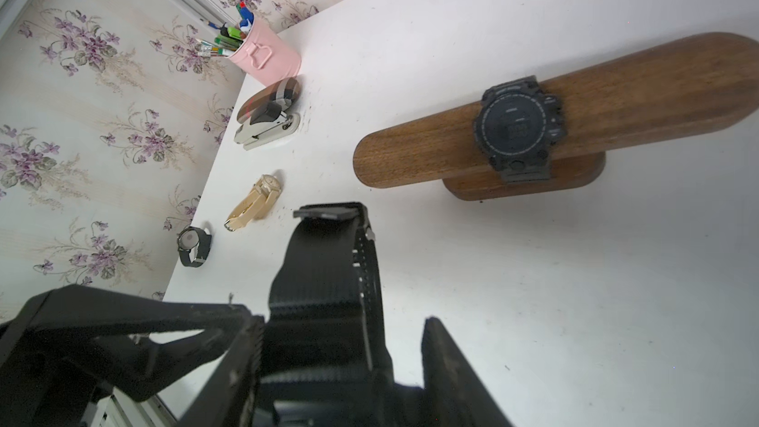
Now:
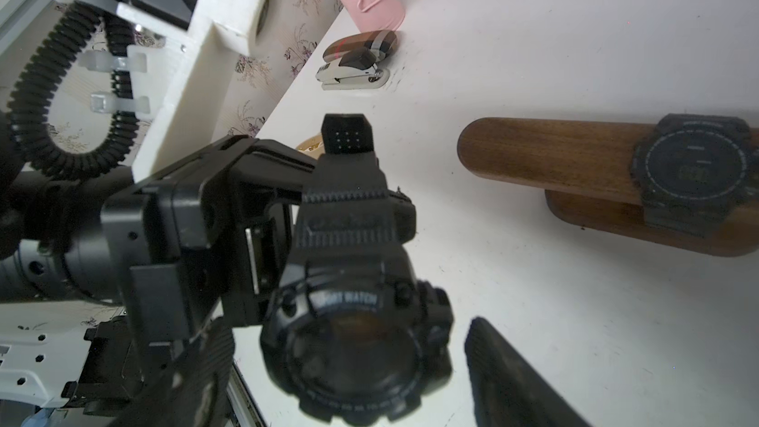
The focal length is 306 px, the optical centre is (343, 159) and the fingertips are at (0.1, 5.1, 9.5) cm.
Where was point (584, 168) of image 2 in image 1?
[449, 153]
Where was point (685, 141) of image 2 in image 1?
[503, 107]
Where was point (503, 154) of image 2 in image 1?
[388, 163]
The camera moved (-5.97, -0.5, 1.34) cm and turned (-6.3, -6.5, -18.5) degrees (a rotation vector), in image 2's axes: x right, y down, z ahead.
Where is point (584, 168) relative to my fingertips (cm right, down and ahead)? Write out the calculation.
In image 1: (449, 153)
Lens distortion: small
With the camera's turn undone = (449, 153) rotated by (6.3, 6.5, 18.5) degrees = (491, 160)
Shift in x = 491 - 584 = -93 px
Pixels from centre = 491 - 343 = 148 px
Depth = (focal length * move right - pixels from centre * move ahead) / shift = (306 * (-5.97) - 148 * 1.34) / (-93) = (-1826.82 - 198.32) / (-93) = -2025.14 / (-93) = 21.8 cm
Right of the camera = (x - centre x) * depth / focal length = (584 - 343) * 21.8 / 306 = 17.2 cm
Down from the camera = (y - centre y) * depth / focal length = (168 - 159) * 21.8 / 306 = 0.6 cm
From the fingertips = (right, down, depth) - fingertips = (17.2, 0.6, 21.8) - (0.1, 5.1, 9.5) = (17.1, -4.5, 12.3) cm
Between the fingers? no
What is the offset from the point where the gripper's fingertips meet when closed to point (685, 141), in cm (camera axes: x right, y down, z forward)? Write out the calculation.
In image 1: (503, 107)
Lens distortion: small
With the camera's turn undone = (503, 107) rotated by (6.3, 6.5, 18.5) degrees = (568, 132)
Shift in x = 568 - 685 = -117 px
Pixels from centre = 568 - 343 = 225 px
Depth = (focal length * move right - pixels from centre * move ahead) / shift = (306 * (-5.97) - 225 * 1.34) / (-117) = (-1826.82 - 301.5) / (-117) = -2128.32 / (-117) = 18.2 cm
Right of the camera = (x - centre x) * depth / focal length = (685 - 343) * 18.2 / 306 = 20.3 cm
Down from the camera = (y - centre y) * depth / focal length = (141 - 159) * 18.2 / 306 = -1.1 cm
From the fingertips = (right, down, depth) - fingertips = (20.3, -1.1, 18.2) - (0.1, 5.1, 9.5) = (20.2, -6.2, 8.7) cm
Between the fingers? no
